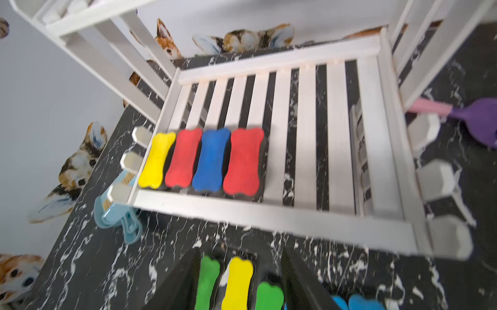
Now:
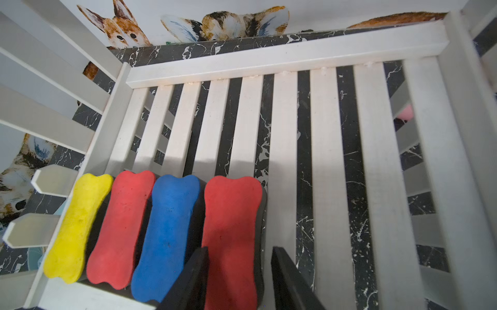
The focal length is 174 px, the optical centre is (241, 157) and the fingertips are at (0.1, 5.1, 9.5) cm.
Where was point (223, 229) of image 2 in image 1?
[241, 154]
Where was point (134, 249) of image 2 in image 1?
[193, 167]
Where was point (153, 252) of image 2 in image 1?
[204, 166]
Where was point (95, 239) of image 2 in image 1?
[168, 165]
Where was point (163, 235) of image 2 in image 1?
[209, 158]
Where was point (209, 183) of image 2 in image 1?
[234, 132]
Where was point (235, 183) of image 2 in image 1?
[248, 131]
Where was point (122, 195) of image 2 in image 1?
[183, 141]
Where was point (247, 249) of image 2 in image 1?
[254, 162]
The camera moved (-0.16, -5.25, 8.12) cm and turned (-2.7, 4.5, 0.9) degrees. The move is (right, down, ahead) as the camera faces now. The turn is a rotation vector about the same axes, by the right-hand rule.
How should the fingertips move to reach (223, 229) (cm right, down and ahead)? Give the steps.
Same point in image 1: (241, 154)
Lens distortion: small
Without the rotation = (241, 154) rotated by (2.7, -4.5, -0.9) degrees = (227, 146)
Shift in y = 146 - 229 = -83 px
Pixels from centre = 146 - 157 = -11 px
Depth = (focal length * move down - pixels from centre * move ahead) / shift = (174 * (-5.25) - (-11) * 8.12) / (-83) = (-913.5 - (-89.32)) / (-83) = -824.18 / (-83) = 9.9 cm
Right of the camera ≈ -1.0 cm
Down from the camera ≈ 3.9 cm
From the fingertips = (right, down, depth) - fingertips = (-1.0, 3.9, 9.9) - (0.1, 5.1, 9.5) = (-1.1, -1.2, 0.4) cm
Between the fingers? maybe
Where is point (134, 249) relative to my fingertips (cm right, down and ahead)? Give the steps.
Same point in image 1: (193, 167)
Lens distortion: small
Without the rotation = (193, 167) rotated by (2.7, -4.5, -0.9) degrees = (178, 160)
Shift in y = 160 - 249 = -89 px
Pixels from centre = 160 - 157 = 3 px
Depth = (focal length * move down - pixels from centre * move ahead) / shift = (174 * (-5.25) - 3 * 8.12) / (-89) = (-913.5 - 24.36) / (-89) = -937.86 / (-89) = 10.5 cm
Right of the camera ≈ -6.4 cm
Down from the camera ≈ 5.2 cm
From the fingertips = (right, down, depth) - fingertips = (-6.4, 5.2, 10.5) - (0.1, 5.1, 9.5) = (-6.5, 0.1, 1.0) cm
Between the fingers? no
